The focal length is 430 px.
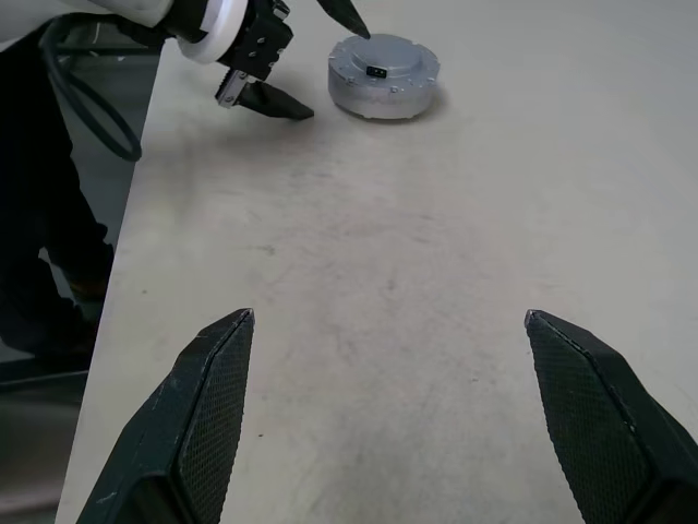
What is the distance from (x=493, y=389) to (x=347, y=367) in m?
0.073

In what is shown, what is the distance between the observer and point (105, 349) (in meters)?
0.216

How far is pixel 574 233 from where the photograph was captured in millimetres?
284

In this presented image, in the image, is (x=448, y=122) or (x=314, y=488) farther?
(x=448, y=122)

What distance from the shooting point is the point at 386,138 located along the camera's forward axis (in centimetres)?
34.2

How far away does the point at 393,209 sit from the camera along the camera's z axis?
0.289 m

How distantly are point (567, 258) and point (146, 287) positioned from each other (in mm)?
252

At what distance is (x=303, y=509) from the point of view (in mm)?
175

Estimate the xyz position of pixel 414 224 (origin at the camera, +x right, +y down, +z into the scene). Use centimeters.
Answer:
(4.4, -2.3, 28.1)

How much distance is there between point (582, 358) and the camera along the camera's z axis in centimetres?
8.0

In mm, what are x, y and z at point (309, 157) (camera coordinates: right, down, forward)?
(-28, -76, 320)

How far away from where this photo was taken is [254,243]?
0.264 m

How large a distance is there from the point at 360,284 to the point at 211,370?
176 mm

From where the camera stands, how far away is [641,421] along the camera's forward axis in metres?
0.066

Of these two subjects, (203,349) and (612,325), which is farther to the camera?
(612,325)

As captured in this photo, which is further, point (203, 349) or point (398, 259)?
point (398, 259)

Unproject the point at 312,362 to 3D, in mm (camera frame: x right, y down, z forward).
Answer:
(-17, 51, 217)

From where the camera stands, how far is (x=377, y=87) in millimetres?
326

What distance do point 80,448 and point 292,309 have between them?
0.115 meters

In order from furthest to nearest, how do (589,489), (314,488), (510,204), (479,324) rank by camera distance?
1. (510,204)
2. (479,324)
3. (314,488)
4. (589,489)

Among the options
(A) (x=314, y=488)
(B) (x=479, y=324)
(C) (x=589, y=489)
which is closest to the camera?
(C) (x=589, y=489)

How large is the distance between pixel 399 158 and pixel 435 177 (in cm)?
3.2

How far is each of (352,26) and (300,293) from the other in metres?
0.197
